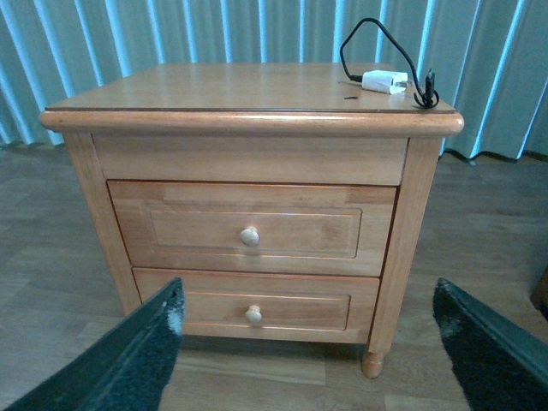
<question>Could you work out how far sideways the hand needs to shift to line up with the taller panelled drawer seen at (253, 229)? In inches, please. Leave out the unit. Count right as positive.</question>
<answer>-1.5</answer>
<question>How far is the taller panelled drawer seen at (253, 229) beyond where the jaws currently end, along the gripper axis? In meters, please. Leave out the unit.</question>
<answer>0.308</answer>
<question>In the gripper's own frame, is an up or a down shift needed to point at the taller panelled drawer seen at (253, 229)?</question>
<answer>down</answer>
